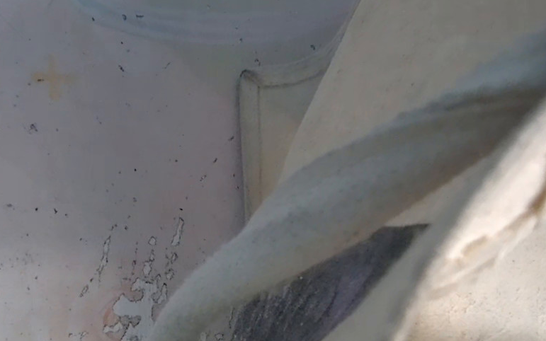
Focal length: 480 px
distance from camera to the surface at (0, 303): 0.234m
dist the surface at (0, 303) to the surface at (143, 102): 0.135m
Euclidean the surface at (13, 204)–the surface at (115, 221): 0.054m
